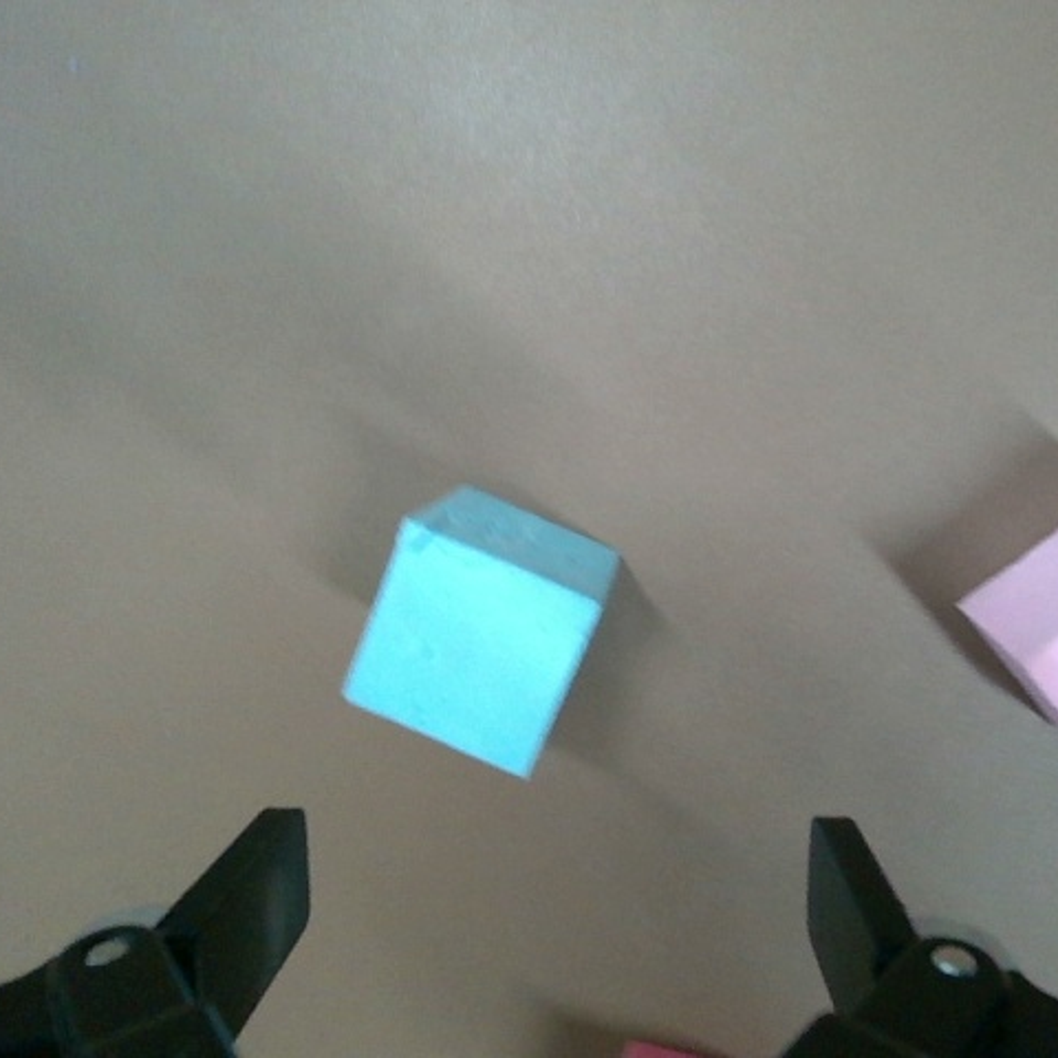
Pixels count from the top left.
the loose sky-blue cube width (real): 0.06 m
